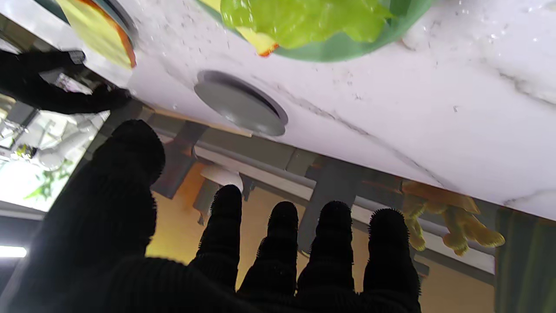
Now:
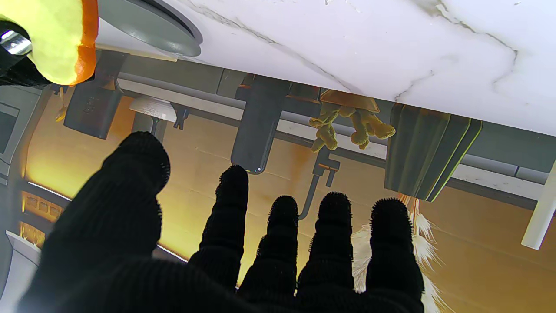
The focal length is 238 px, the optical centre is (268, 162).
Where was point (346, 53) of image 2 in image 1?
[457, 153]
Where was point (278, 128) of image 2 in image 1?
[350, 215]
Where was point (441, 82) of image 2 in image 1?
out of view
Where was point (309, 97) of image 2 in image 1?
[390, 186]
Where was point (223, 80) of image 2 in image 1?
[293, 158]
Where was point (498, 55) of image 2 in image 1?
out of view
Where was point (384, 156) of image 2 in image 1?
[491, 270]
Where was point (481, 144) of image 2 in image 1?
out of view
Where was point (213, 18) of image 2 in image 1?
[310, 109]
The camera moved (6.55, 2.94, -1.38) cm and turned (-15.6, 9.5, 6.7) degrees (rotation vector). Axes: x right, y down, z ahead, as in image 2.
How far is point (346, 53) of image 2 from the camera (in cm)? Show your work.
Same point in image 1: (457, 153)
Lens distortion: small
Without the rotation = (457, 153) rotated by (15.6, -9.5, -6.7) degrees = (402, 71)
Shift in x = 402 - 346 = 56 px
Pixels from centre = 402 - 268 = 134 px
Depth = (focal length · move right - pixels from centre · move ahead) / shift = (238 · 6.55 - 134 · (-1.38)) / 56 = (1558.9 - (-184.92)) / 56 = 1743.82 / 56 = 31.1 cm
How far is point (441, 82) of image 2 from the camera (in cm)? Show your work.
Same point in image 1: out of view, so can't triangulate
Estimated depth ≈ 29.9 cm
